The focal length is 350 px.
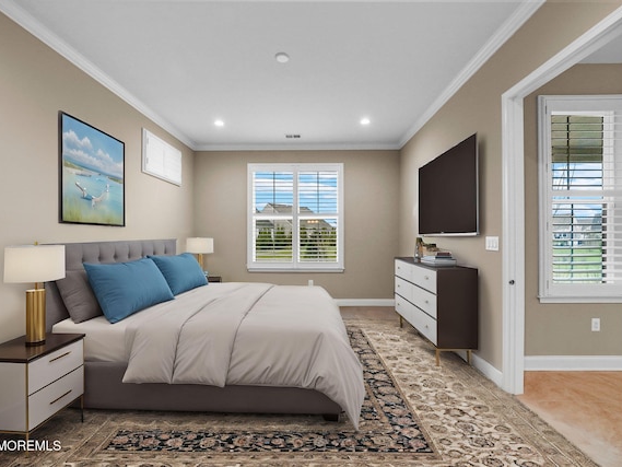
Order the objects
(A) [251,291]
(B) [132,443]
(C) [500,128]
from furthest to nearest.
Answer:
(A) [251,291] → (C) [500,128] → (B) [132,443]

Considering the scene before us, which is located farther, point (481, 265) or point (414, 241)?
point (414, 241)

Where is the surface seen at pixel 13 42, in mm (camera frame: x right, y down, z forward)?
(-2019, -1298, 2311)

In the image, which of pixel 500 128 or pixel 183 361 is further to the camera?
pixel 500 128

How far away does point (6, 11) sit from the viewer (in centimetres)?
223

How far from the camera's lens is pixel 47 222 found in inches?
103

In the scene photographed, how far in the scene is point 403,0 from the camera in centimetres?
232

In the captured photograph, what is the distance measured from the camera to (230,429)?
2167mm

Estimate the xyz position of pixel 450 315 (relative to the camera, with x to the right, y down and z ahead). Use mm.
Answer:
(1251, 734, 3167)

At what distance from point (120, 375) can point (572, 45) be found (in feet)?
11.3

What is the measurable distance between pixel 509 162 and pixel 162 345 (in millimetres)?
2820

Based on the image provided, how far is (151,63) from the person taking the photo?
308cm

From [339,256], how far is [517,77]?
12.5 ft

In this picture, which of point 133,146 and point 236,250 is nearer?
point 133,146

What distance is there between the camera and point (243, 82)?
3.46 metres

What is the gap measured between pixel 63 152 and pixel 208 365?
209 centimetres

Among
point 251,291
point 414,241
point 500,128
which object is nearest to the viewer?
point 500,128

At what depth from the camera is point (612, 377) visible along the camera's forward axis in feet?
9.74

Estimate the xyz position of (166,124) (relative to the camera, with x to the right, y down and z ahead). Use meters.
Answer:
(-1.95, -1.48, 4.65)

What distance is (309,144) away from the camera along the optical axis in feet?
19.1

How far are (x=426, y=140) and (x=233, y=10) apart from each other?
9.76 feet

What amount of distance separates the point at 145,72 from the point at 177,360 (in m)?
2.64

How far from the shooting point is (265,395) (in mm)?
2255
